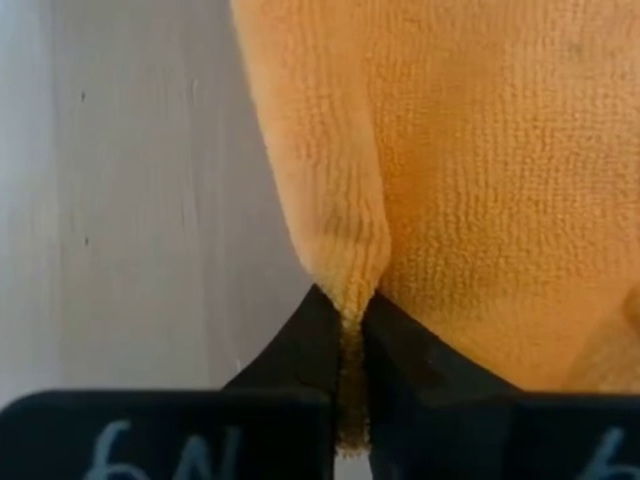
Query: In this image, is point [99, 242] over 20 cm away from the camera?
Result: no
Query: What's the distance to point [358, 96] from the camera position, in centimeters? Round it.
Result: approximately 10 cm
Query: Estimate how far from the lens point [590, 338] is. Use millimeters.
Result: approximately 106 mm
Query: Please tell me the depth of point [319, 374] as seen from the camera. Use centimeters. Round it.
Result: approximately 6 cm
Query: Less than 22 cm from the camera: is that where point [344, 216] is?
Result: yes
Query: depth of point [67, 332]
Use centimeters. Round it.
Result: approximately 12 cm
